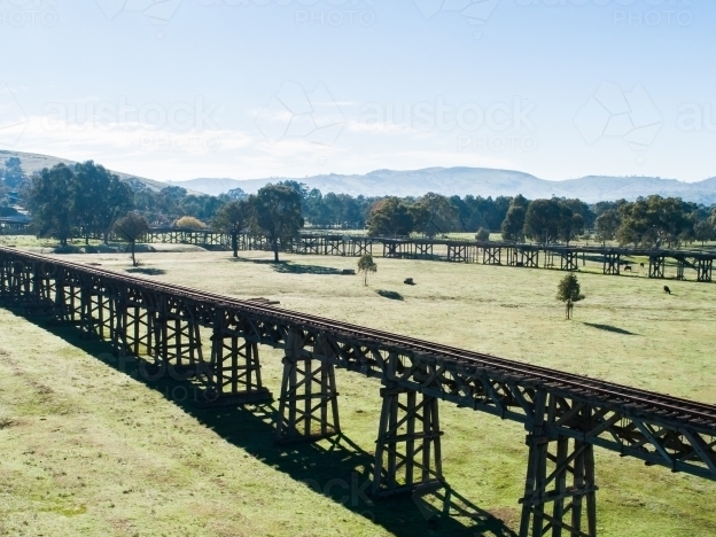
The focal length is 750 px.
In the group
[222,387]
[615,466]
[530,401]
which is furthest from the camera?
[222,387]

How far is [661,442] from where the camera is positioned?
16974 mm

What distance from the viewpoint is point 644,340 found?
50.2 metres

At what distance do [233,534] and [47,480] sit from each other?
25.6 feet

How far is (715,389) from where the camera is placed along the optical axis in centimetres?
3643

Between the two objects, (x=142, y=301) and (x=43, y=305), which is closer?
(x=142, y=301)

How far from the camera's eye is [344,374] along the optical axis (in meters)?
40.7

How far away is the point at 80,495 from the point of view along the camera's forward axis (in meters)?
23.8

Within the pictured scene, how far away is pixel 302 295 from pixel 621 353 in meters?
34.0

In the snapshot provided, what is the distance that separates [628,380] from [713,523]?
16488 millimetres

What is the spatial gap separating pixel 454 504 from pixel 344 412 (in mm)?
10650

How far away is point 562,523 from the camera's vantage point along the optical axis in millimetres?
20109

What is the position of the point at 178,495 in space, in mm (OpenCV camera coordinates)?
(-5777, 7317, 23986)

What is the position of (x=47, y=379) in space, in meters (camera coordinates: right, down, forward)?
(-15.99, 5.75, 38.89)

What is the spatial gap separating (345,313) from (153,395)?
24556mm

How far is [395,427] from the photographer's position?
24.6 meters

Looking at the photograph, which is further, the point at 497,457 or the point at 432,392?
the point at 497,457

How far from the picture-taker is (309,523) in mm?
22070

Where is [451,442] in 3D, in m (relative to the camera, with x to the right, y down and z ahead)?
(3.71, 6.91, 29.30)

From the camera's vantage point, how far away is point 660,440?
17.0 metres

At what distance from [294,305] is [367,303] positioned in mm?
6971

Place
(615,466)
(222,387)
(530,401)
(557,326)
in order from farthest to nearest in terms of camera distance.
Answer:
(557,326) → (222,387) → (615,466) → (530,401)

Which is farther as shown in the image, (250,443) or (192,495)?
(250,443)
